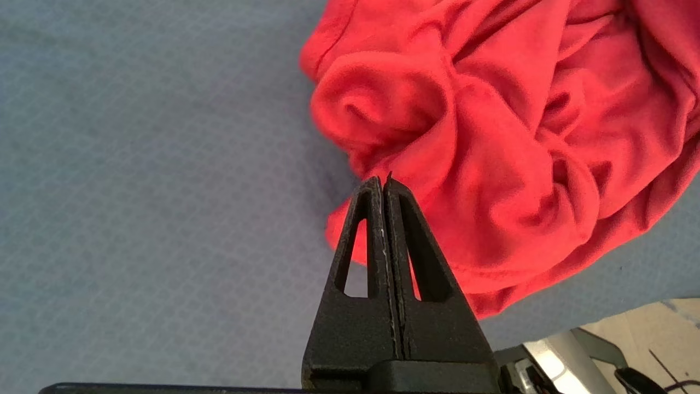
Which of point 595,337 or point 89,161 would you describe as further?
point 595,337

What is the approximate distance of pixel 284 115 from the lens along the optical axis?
0.21 meters

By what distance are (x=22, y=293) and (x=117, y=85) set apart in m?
0.12

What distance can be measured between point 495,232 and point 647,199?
120 mm

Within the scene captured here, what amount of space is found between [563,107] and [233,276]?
0.677ft

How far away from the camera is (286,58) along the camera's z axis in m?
0.21

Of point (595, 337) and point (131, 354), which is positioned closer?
point (131, 354)

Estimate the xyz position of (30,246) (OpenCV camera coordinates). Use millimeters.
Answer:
(-176, 25, 195)

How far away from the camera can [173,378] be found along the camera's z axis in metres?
0.20

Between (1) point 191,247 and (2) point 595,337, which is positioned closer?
(1) point 191,247

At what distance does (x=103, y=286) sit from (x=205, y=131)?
0.10 meters

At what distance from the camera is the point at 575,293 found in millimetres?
242

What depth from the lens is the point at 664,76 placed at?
20.2 cm

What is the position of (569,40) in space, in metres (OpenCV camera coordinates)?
(0.123, -0.091, 0.202)

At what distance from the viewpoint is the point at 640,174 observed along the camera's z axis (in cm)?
19.7

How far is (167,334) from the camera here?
0.654 ft

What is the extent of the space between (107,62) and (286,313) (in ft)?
0.59

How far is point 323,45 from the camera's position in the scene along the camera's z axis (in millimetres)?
192

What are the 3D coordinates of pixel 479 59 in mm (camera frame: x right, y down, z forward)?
(66, -73, 186)

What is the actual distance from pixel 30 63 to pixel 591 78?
32.2cm

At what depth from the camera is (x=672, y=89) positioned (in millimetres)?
201
